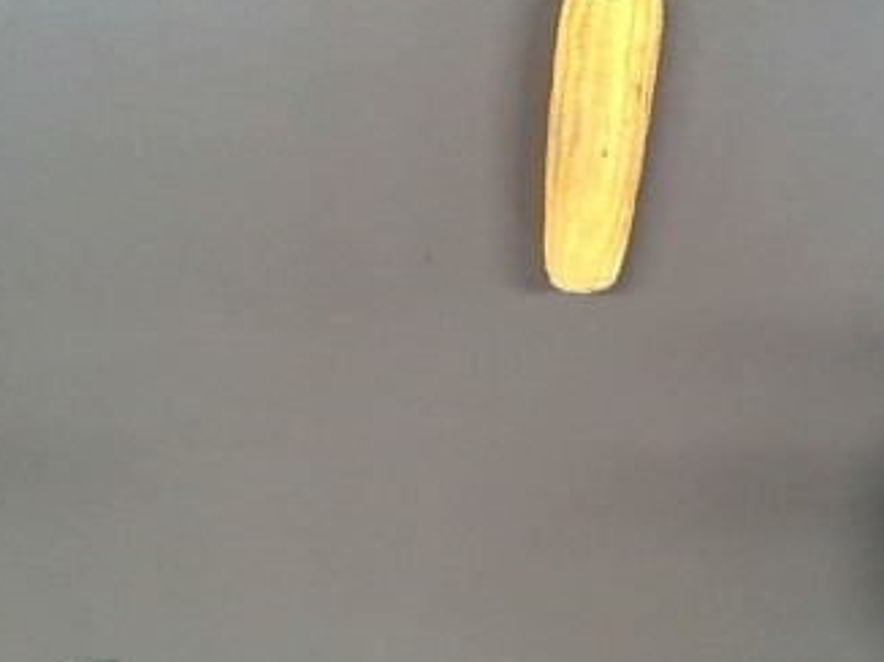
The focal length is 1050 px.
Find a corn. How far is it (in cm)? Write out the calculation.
Position in the image: (608, 23)
Edges: (548, 124), (644, 138)
Size in pixels = √((644 − 548)² + (138 − 124)²) = 97 px
Actual size ≈ 4.8 cm
Distance = focal length × actual size / size in pixels = 1050 × 4.8 / 97 = 52.0 cm
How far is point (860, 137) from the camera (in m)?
0.554
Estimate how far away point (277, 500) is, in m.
0.591
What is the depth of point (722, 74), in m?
0.545
